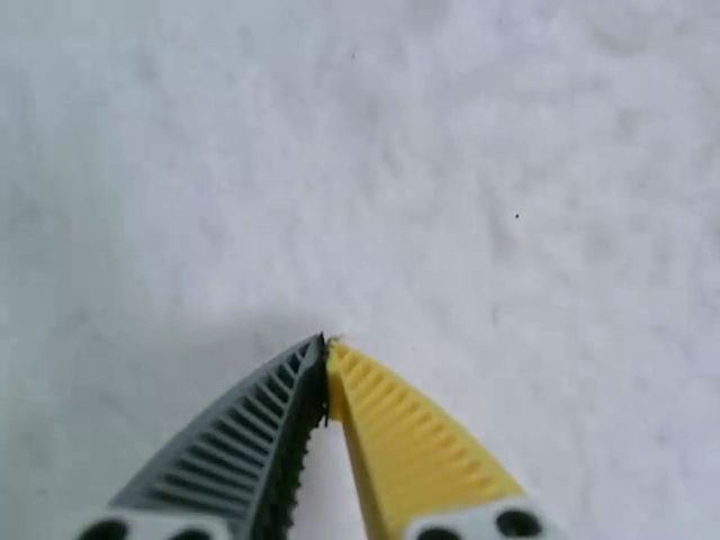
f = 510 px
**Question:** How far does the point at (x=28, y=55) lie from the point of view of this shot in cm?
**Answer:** 16.2

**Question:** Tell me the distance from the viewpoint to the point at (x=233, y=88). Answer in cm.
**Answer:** 15.5

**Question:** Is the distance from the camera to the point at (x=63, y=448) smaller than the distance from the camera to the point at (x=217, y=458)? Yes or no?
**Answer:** No

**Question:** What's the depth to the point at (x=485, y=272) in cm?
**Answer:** 14.1

